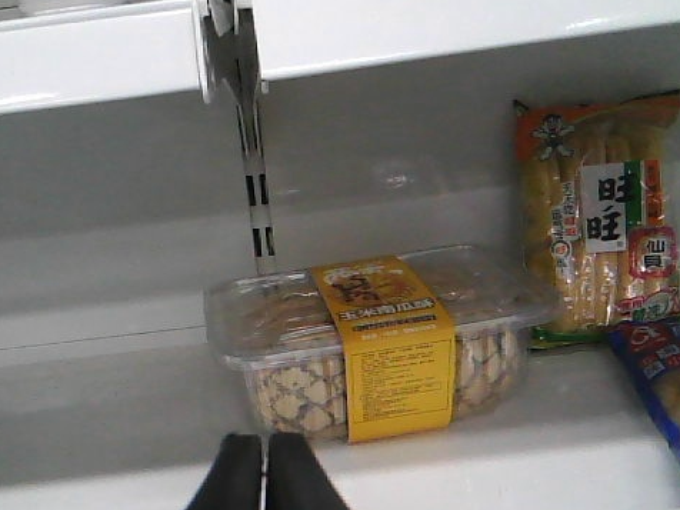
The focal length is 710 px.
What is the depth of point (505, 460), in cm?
46.6
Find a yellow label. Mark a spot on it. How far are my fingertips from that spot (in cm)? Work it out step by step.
Where the fingertips would meet: pixel (268, 485), depth ≈ 12.0 cm
Yellow label: pixel (373, 347), depth ≈ 45.5 cm
Ahead = object depth − fingertip depth = 45.5 − 12.0 = 33.5 cm
Right of the fingertips ≈ 6.8 cm
Down from the fingertips ≈ -0.5 cm
Distance = √(ahead² + right² + down²) = √(33.5² + 6.8² + (-0.5)²) = 34.2 cm
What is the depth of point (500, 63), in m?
0.588
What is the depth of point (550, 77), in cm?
59.3
